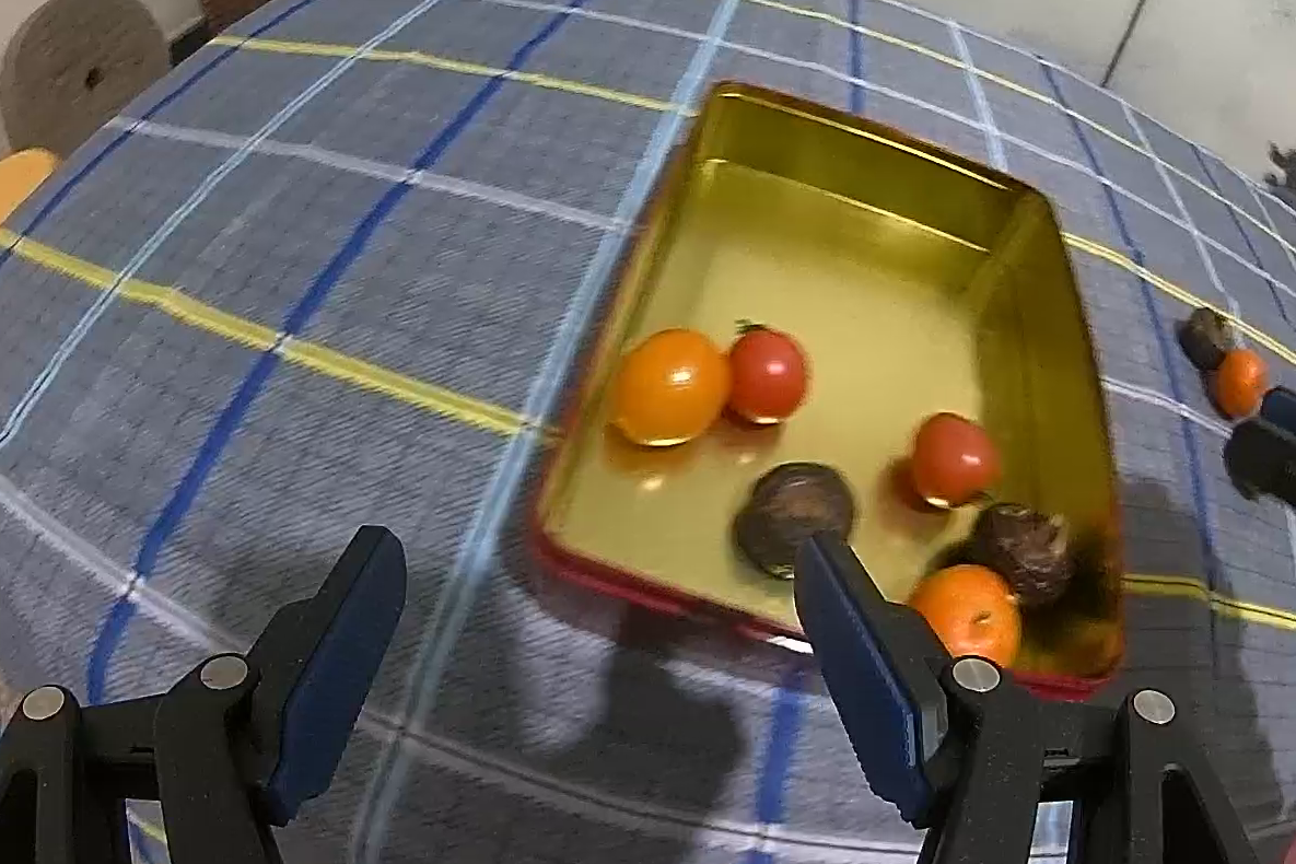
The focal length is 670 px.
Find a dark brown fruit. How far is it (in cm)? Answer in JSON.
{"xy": [797, 499], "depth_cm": 18.9}
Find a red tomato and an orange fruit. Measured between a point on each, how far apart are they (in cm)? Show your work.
Red tomato: at (767, 361), depth ≈ 21.4 cm
Orange fruit: at (669, 390), depth ≈ 20.3 cm
Difference across the image ≈ 3.5 cm
Depth difference = 21.4 − 20.3 = 1.1 cm
Total distance = √(difference across the image² + depth difference²) = √(3.5² + 1.1²) = 3.7 cm
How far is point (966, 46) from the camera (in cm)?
49.2
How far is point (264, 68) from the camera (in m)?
0.366
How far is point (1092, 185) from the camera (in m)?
0.371
